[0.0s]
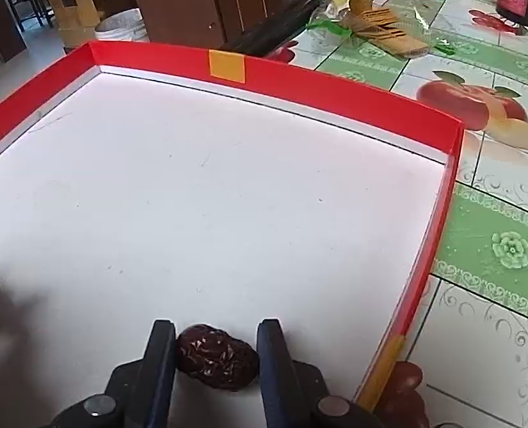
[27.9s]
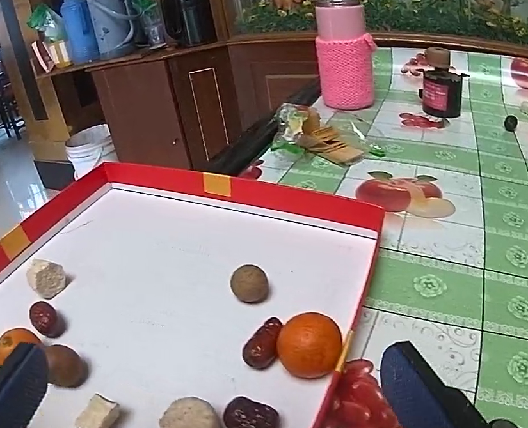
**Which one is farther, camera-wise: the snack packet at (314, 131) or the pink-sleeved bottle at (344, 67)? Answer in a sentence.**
Checking the snack packet at (314, 131) against the pink-sleeved bottle at (344, 67), the farther from the camera turns out to be the pink-sleeved bottle.

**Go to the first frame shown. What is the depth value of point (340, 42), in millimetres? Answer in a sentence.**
Point (340, 42) appears at a camera distance of 301 mm.

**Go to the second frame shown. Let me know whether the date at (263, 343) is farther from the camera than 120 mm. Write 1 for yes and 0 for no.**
1

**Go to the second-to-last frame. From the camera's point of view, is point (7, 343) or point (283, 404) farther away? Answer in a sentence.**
Between point (283, 404) and point (7, 343), the more distant from the lens is point (7, 343).

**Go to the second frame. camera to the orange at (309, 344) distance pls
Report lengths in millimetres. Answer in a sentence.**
The distance between the lens and the orange at (309, 344) is 177 mm.

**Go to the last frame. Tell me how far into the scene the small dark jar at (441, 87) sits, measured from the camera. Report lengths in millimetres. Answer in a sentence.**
Measured from the camera, the small dark jar at (441, 87) is 466 mm away.

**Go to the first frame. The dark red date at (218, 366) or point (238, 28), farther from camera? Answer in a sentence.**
From the camera's viewpoint, the farther of the dark red date at (218, 366) and point (238, 28) is point (238, 28).

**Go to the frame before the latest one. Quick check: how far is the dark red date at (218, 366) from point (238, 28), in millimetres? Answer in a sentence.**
Measured point to point, the dark red date at (218, 366) and point (238, 28) are 1493 mm apart.

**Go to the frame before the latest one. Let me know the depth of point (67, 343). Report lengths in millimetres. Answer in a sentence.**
The range from the camera to point (67, 343) is 134 mm.

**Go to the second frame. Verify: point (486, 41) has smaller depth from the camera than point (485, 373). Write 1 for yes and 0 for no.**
0

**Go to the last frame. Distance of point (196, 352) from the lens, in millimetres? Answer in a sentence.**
Relative to the camera, point (196, 352) sits at a depth of 206 mm.

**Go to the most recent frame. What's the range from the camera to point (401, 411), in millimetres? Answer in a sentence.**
Measured from the camera, point (401, 411) is 90 mm away.

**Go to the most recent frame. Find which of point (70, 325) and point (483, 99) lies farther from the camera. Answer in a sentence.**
Comparing how far point (70, 325) and point (483, 99) are from the camera, the farther is point (483, 99).

